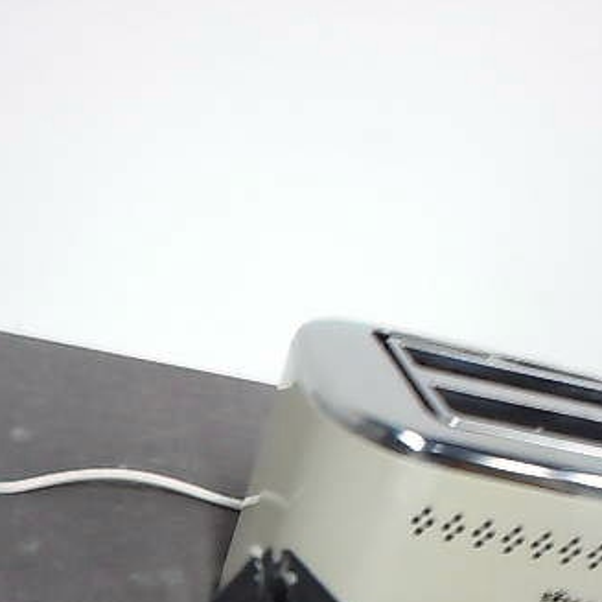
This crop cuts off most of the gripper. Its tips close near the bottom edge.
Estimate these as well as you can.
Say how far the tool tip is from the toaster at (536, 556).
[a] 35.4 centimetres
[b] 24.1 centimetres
b
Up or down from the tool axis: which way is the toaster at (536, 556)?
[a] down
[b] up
a
